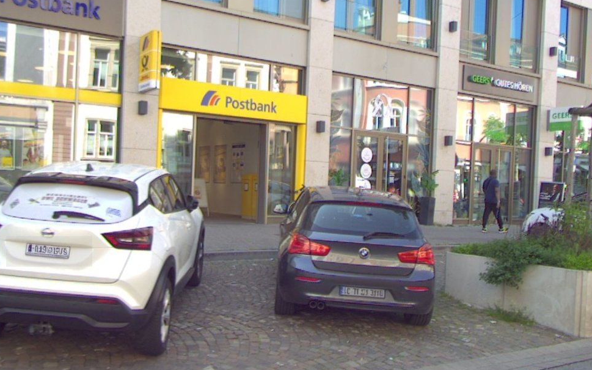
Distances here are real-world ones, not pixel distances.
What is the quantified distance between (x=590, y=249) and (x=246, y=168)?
39.7ft

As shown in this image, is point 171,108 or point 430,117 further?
point 430,117

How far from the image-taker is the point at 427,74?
1847 centimetres

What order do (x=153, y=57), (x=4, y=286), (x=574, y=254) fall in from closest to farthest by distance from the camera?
(x=4, y=286)
(x=574, y=254)
(x=153, y=57)

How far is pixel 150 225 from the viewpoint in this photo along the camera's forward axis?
5.16 metres

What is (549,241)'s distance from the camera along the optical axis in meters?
7.93

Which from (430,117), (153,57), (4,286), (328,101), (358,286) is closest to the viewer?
(4,286)

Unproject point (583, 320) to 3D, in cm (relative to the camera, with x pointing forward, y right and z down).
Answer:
(708, 321, 146)

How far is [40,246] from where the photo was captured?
4.58 m

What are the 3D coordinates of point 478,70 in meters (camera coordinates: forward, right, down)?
(19.85, 5.72, -3.51)

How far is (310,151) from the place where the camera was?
52.2 feet

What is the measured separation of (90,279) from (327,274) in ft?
8.24

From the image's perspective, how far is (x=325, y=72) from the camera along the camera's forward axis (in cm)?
1609

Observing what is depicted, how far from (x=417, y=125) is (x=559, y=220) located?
10.7 m

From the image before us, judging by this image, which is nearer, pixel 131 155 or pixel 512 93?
pixel 131 155

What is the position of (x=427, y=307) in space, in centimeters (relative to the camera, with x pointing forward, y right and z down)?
(675, 143, 129)

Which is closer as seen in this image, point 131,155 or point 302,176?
point 131,155

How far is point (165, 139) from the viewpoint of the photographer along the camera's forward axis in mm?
39044

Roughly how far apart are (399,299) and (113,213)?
2.99 meters

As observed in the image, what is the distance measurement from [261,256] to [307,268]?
421 cm

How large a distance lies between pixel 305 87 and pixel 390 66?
3.22 m

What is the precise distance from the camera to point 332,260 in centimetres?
625

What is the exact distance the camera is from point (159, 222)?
540cm
